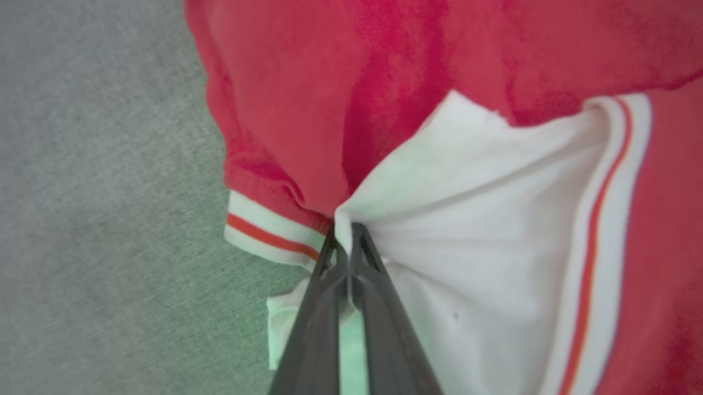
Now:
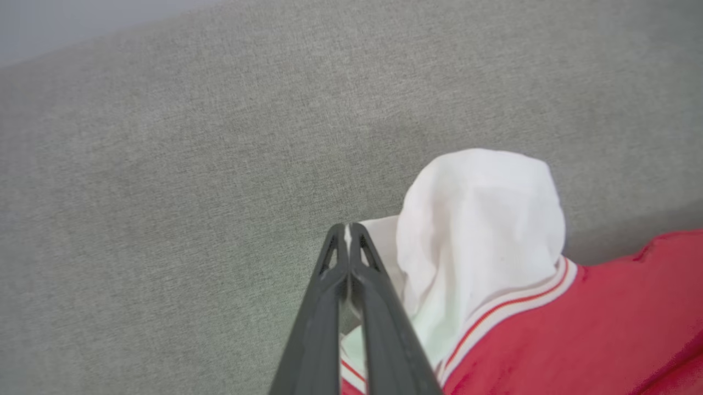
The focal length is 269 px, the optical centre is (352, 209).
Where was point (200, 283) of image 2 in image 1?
[103, 83]
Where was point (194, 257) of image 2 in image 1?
[87, 42]
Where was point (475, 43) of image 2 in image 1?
out of view
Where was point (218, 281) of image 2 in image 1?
[128, 72]
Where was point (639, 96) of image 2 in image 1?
out of view
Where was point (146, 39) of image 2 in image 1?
out of view
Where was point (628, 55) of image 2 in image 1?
out of view
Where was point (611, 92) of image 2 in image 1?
out of view
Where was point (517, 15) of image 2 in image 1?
out of view
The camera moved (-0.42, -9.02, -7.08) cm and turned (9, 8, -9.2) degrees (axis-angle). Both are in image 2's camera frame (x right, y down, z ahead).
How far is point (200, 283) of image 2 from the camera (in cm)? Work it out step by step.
Same point in image 1: (103, 83)
Lens distortion: too large to triangulate
Depth by eye ≈ 15.6 cm
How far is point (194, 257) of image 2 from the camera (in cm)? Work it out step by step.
Same point in image 1: (87, 42)
Lens distortion: too large to triangulate
Depth by eye ≈ 15.6 cm
